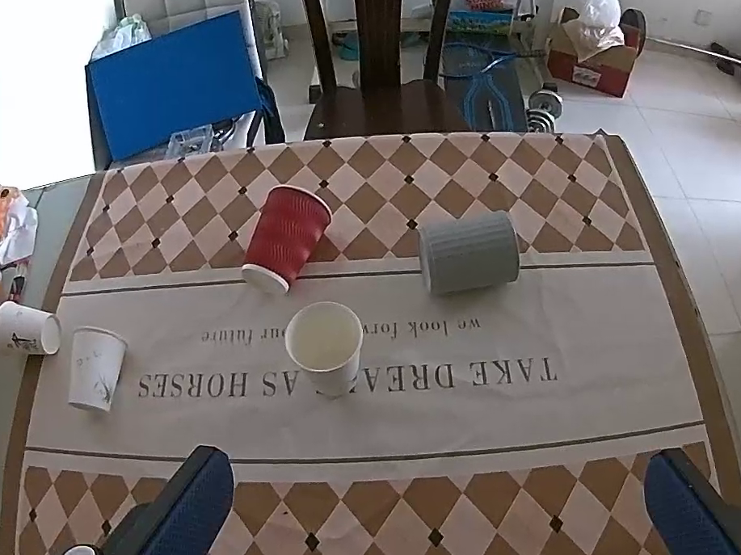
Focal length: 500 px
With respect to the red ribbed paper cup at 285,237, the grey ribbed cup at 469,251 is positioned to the right in the frame.
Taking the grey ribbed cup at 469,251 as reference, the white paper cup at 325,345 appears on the left side in the photo.
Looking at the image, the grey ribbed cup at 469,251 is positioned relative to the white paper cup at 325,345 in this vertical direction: up.
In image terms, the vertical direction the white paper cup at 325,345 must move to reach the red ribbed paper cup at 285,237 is up.
